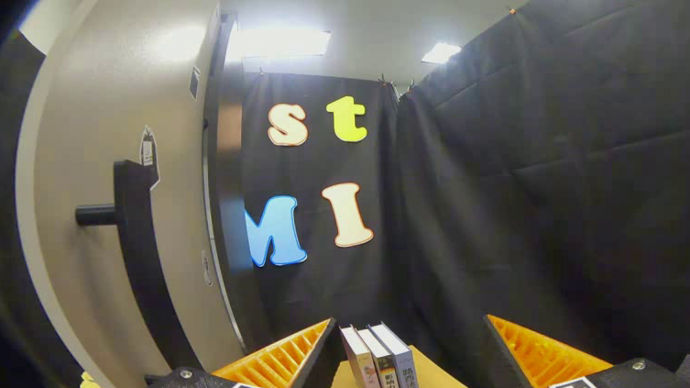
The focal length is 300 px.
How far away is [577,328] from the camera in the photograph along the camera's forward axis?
19.75 inches

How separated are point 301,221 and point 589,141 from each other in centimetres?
106.8

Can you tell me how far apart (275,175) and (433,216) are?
2.268 ft

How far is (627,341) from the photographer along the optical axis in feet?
1.162

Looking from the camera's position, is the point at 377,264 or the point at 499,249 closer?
the point at 499,249

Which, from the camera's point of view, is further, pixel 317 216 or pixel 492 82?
pixel 317 216

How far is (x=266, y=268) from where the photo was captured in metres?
1.143

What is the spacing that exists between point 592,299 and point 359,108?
1.398 metres

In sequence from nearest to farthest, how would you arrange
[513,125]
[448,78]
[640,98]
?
[640,98] → [513,125] → [448,78]

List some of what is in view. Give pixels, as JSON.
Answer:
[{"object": "long dark bar handle", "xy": [141, 266]}, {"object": "cabinet door", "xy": [122, 156]}]

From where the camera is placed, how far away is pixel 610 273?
431mm

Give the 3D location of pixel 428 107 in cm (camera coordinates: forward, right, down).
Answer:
(122.3, 34.9, -43.5)

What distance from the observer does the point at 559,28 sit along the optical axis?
50.6 cm

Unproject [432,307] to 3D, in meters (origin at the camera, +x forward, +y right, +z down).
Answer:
(1.079, 0.326, 0.522)

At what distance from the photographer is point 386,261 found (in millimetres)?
1262

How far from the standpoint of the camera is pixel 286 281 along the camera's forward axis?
1147mm

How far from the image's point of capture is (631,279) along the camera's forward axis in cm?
37.6

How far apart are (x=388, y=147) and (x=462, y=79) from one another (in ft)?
1.939
